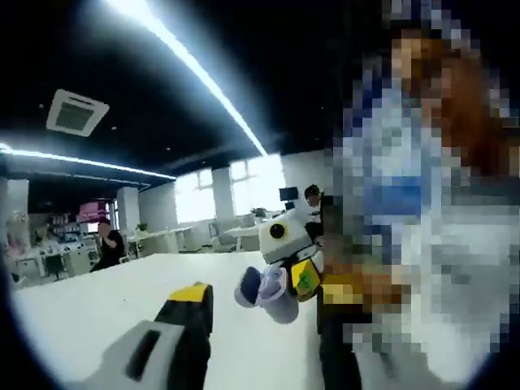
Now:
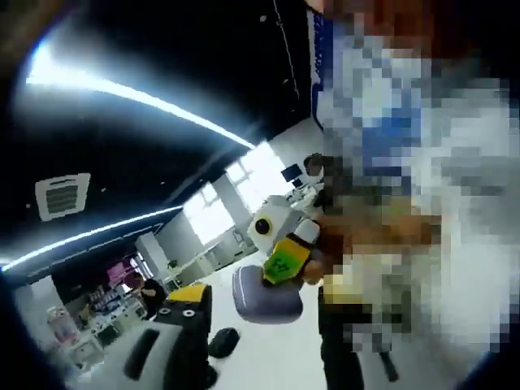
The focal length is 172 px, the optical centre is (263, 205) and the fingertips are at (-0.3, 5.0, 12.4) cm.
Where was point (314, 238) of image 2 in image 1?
[322, 268]
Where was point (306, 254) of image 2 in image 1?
[317, 280]
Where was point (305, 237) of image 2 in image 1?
[317, 265]
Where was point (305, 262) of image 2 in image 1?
[317, 285]
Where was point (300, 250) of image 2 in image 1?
[314, 274]
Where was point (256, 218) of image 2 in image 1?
[273, 221]
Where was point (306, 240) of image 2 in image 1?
[317, 267]
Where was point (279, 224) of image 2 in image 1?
[294, 236]
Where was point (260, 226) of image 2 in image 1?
[275, 230]
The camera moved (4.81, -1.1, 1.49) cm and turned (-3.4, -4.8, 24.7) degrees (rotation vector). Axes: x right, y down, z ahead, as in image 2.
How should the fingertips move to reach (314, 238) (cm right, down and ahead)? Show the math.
Match in image 1: (322, 268)
Lens distortion: too large to triangulate
Estimated depth ~ 16.3 cm
Right of the camera ~ 5.0 cm
Down from the camera ~ 3.2 cm
Offset = (right, down, depth) - fingertips = (5.0, 3.2, 16.3) - (-0.3, 5.0, 12.4) = (5.3, -1.8, 3.9) cm
Is that point where the fingertips would close? no
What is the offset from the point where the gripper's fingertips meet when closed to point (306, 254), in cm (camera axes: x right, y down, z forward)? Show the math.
Match in image 1: (317, 280)
Lens distortion: too large to triangulate
Estimated depth ~ 13.3 cm
Right of the camera ~ 3.5 cm
Down from the camera ~ 4.0 cm
Offset = (right, down, depth) - fingertips = (3.5, 4.0, 13.3) - (-0.3, 5.0, 12.4) = (3.8, -1.0, 0.9) cm
Is that point where the fingertips would close? maybe
